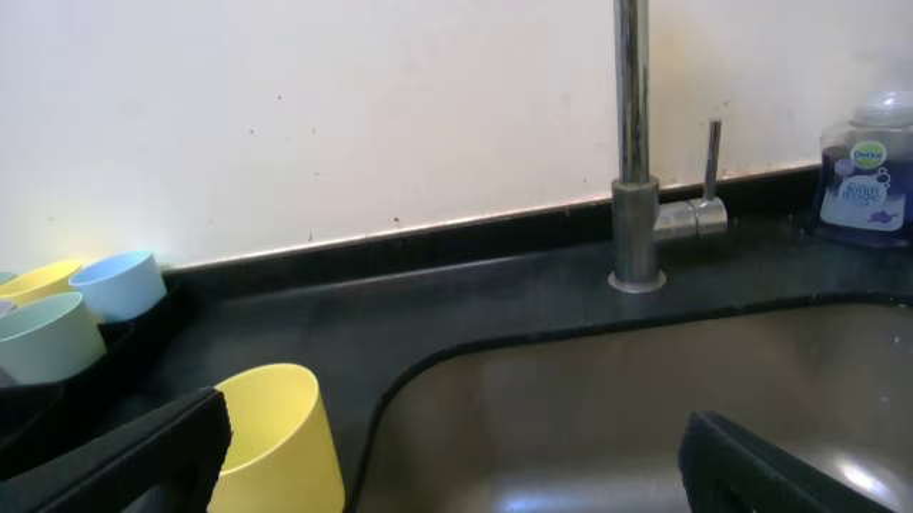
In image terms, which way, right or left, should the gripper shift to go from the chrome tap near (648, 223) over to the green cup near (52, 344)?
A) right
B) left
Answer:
B) left
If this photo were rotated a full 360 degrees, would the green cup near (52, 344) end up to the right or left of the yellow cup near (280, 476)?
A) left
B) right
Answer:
A) left
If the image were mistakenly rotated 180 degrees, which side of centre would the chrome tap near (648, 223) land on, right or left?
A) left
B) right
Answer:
A) left
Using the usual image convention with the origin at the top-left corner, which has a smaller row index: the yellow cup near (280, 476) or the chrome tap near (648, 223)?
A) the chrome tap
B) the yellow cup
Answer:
A) the chrome tap
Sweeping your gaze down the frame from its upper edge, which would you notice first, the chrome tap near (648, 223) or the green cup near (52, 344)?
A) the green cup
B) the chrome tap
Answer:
B) the chrome tap
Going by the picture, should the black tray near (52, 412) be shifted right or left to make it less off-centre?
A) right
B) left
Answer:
A) right
